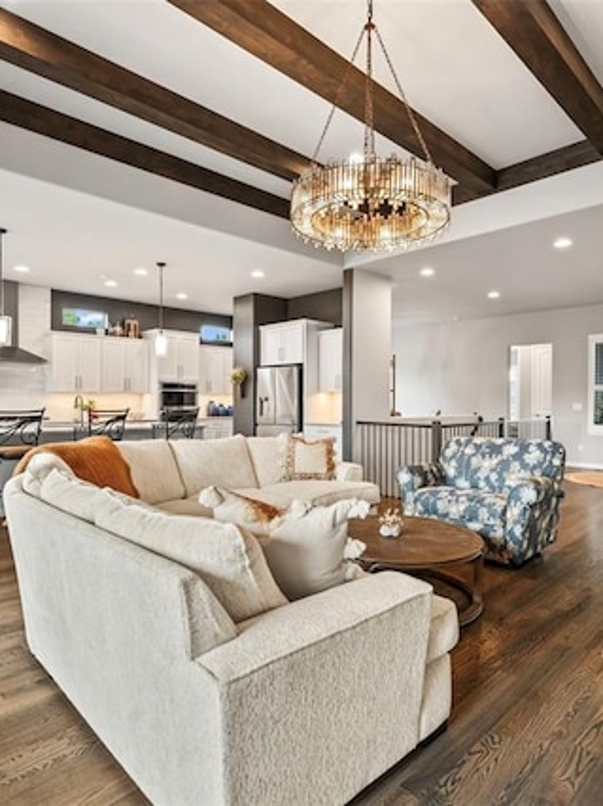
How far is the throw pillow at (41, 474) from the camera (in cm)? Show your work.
Endpoints: (22, 489), (68, 466)
True size: about 23.8 cm
Size in the image = sqrt((68 - 22)^2 + (489 - 466)^2) = 51 px
Focal length: about 510 px
Distance = focal length * true size / size in the image = 510 * 23.8 / 51 = 238.0 cm
